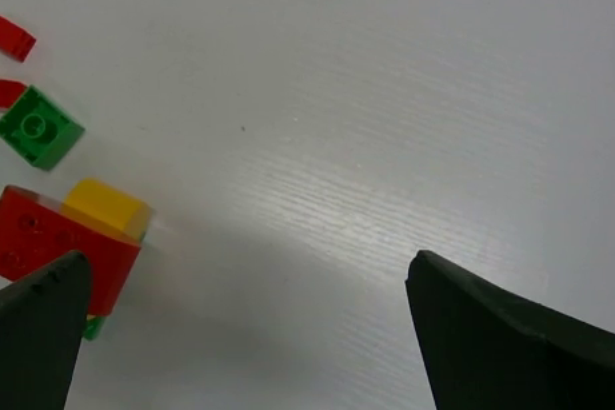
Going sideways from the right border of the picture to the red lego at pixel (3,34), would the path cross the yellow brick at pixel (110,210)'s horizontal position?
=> yes
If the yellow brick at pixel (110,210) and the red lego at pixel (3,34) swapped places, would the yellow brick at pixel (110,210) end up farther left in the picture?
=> yes
